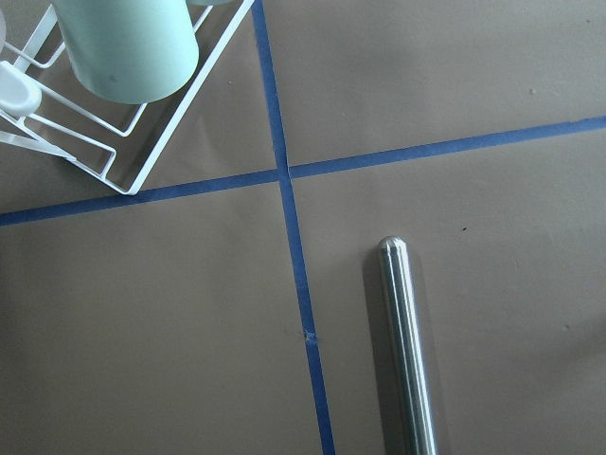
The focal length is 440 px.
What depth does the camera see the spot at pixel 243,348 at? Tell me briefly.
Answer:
Looks like 361 mm.
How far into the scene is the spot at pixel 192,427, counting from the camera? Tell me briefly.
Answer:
Depth: 362 mm.
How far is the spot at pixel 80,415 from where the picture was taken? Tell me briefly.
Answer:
The depth is 363 mm.
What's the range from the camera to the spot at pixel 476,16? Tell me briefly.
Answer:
The camera is 352 mm from the spot at pixel 476,16.
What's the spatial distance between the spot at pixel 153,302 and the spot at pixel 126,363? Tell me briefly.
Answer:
Best guess: 55 mm.
